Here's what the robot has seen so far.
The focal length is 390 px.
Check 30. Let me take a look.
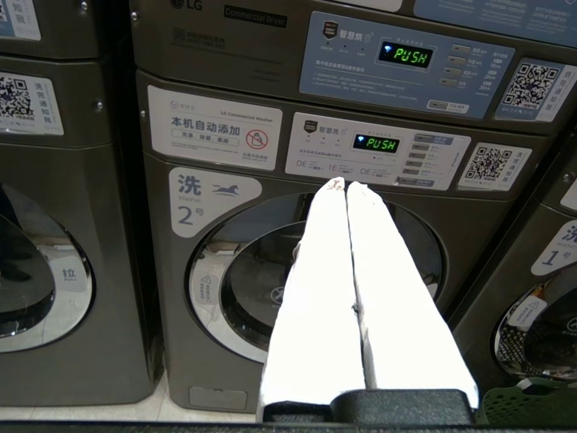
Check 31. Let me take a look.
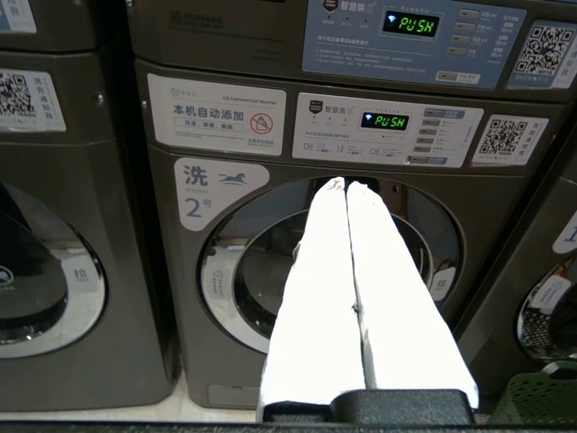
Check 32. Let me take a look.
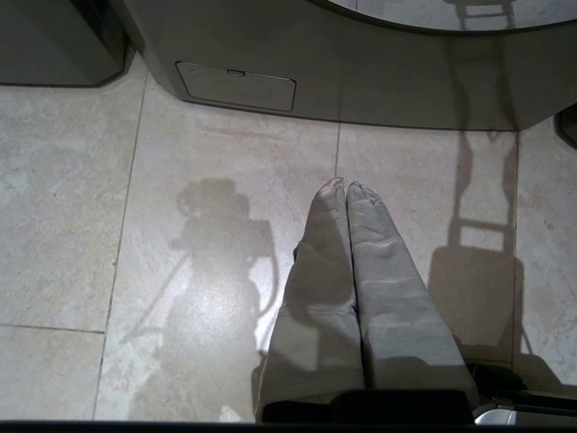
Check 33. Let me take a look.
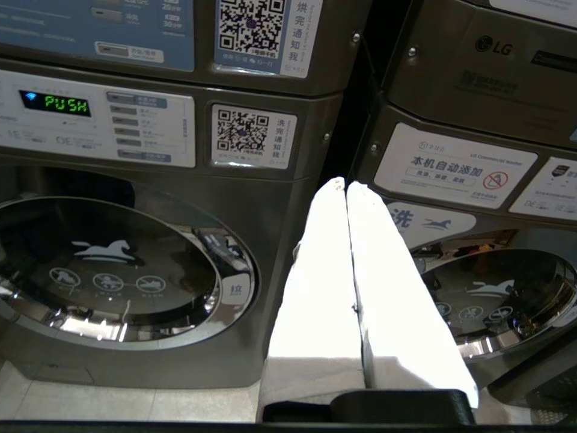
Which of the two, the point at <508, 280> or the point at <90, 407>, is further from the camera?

the point at <90, 407>

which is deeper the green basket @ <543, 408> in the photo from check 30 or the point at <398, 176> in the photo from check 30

the green basket @ <543, 408> in the photo from check 30

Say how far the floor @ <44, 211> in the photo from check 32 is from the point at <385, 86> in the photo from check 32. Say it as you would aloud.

fifty-five centimetres

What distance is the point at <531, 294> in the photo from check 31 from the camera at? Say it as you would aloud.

eighty-three centimetres

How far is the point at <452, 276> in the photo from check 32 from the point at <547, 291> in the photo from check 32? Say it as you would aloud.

seventeen centimetres

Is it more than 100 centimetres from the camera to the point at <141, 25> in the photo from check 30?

no

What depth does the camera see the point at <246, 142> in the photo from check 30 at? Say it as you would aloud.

fifty-nine centimetres

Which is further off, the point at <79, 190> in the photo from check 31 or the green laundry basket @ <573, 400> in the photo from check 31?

the green laundry basket @ <573, 400> in the photo from check 31

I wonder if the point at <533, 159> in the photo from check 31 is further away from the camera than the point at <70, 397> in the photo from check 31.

no

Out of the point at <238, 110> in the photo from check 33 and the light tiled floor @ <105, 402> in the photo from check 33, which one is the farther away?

the light tiled floor @ <105, 402> in the photo from check 33

